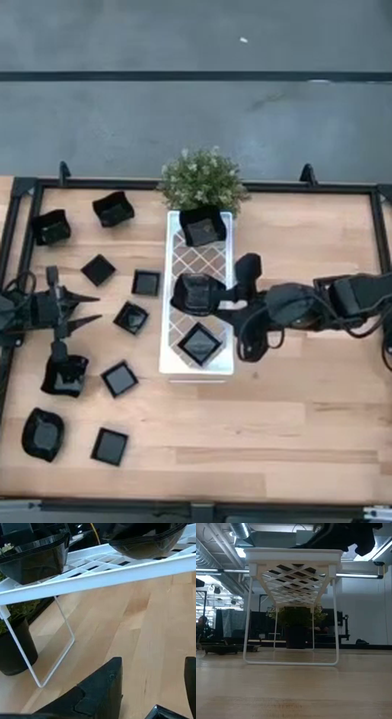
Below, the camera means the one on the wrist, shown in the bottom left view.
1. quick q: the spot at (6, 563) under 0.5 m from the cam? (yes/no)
yes
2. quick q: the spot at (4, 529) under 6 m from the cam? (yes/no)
yes
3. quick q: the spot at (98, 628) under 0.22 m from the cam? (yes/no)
no
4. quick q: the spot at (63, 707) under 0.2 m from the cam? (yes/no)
yes
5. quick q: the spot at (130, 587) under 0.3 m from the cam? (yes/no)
no
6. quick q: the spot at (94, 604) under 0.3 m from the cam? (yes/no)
no
